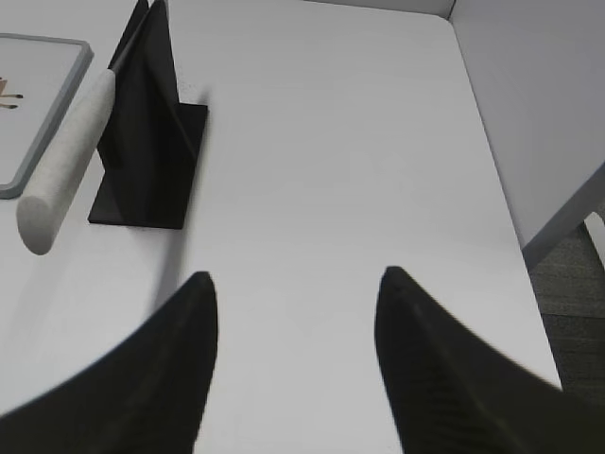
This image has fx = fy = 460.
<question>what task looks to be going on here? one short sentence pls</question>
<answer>It's not clear, but the open gripper is over a white tabletop near a pale cylinder and a black stand, perhaps to handle one of them.</answer>
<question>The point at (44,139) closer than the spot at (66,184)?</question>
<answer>Nope</answer>
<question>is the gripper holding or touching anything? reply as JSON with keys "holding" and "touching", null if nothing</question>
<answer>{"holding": null, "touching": null}</answer>
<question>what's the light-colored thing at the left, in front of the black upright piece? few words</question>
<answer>a pale, off-white cylinder</answer>
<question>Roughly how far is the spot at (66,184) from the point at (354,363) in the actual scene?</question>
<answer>23.0 cm</answer>
